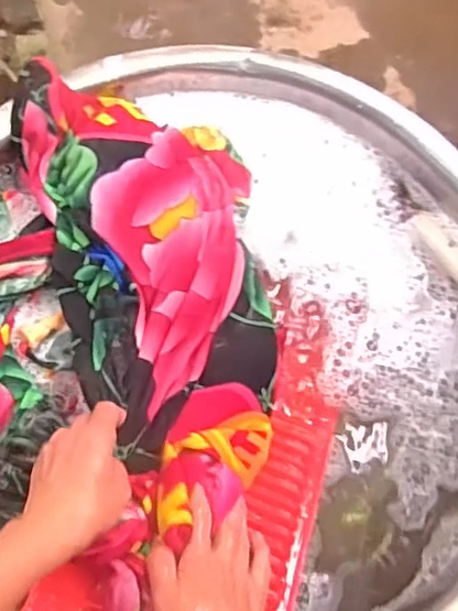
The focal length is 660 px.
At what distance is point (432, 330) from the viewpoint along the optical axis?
2.373ft

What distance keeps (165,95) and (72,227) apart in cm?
21.1

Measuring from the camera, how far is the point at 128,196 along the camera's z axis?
625 millimetres

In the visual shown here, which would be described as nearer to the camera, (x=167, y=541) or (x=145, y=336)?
(x=167, y=541)

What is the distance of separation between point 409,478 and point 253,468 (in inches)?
6.29

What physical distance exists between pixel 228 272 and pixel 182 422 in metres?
0.160

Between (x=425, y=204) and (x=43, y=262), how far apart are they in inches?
16.78

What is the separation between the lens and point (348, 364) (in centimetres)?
69.4

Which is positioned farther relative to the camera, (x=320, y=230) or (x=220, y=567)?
(x=320, y=230)

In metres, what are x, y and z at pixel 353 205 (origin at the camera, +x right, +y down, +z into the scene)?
(0.132, -0.110, 0.759)

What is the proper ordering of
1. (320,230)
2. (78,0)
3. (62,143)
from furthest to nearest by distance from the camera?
1. (78,0)
2. (320,230)
3. (62,143)

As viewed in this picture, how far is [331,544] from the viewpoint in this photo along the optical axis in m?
0.629

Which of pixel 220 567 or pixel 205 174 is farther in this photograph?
pixel 205 174

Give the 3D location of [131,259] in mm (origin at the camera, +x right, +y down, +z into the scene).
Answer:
(-92, -43, 614)

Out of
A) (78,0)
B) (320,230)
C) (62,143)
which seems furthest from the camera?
(78,0)

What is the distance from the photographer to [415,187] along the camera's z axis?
2.559ft

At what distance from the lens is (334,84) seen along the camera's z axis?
755 mm

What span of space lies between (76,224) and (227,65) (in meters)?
0.261

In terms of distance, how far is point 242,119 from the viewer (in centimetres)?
76.1

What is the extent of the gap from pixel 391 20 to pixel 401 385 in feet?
1.975

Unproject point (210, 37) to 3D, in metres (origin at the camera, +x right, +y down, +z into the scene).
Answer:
(-0.030, -0.388, 0.974)

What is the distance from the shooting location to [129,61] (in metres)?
0.710

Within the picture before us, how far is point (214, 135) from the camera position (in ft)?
2.418
